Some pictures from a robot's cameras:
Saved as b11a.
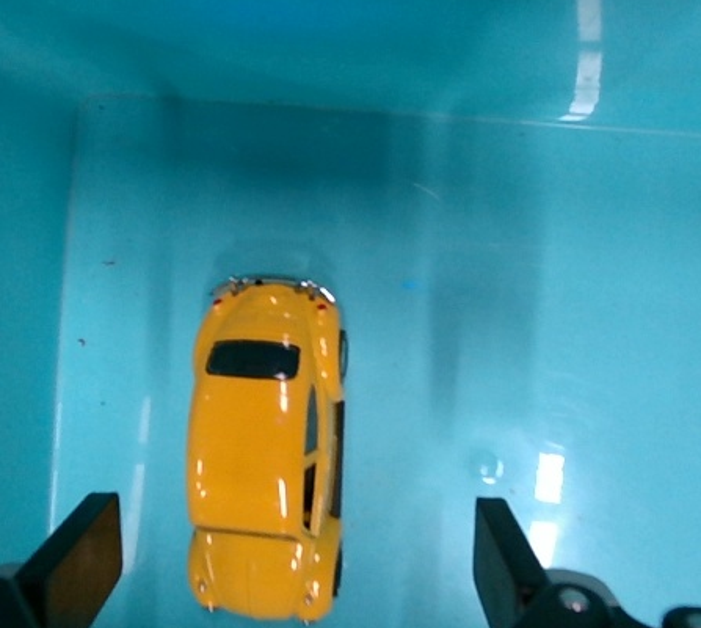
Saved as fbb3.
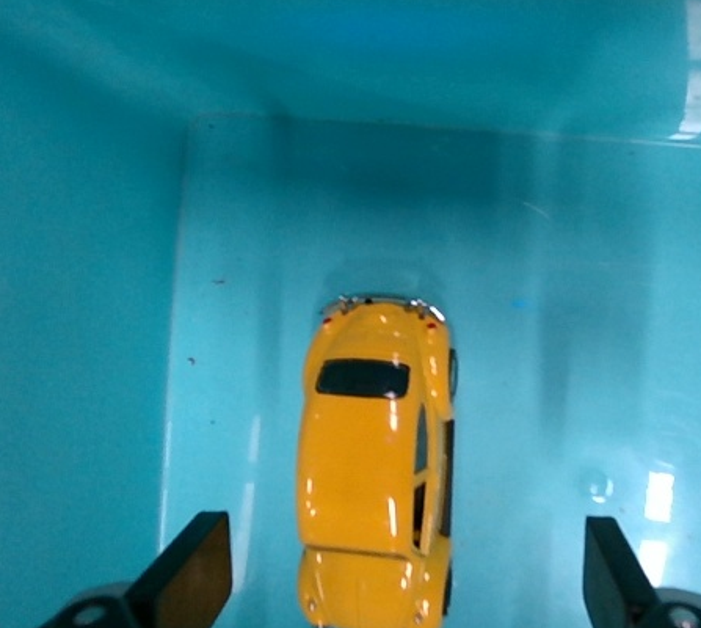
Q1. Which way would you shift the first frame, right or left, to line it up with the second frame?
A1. Right.

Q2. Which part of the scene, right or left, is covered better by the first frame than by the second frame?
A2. Right.

